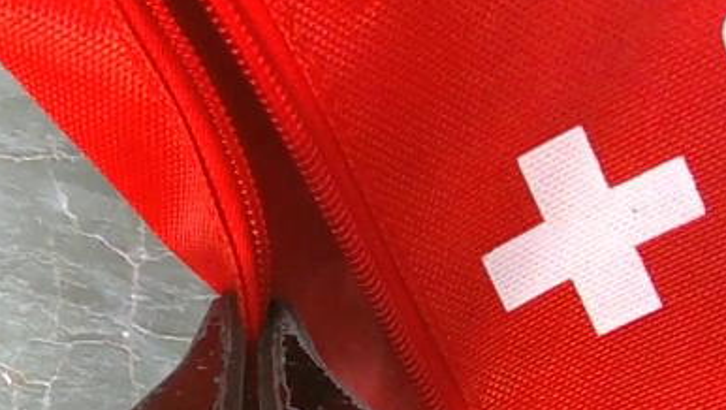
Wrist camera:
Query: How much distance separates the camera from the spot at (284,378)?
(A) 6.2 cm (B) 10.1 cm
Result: (B) 10.1 cm
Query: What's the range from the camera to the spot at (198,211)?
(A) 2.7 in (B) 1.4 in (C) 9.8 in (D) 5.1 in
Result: (D) 5.1 in
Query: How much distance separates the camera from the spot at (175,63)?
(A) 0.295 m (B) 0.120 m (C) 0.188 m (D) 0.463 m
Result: (B) 0.120 m
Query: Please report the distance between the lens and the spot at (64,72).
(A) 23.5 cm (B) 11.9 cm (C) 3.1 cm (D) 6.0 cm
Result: (B) 11.9 cm
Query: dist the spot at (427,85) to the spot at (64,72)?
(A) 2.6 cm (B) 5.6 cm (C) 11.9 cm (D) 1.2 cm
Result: (B) 5.6 cm
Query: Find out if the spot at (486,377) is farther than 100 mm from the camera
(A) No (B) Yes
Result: (B) Yes
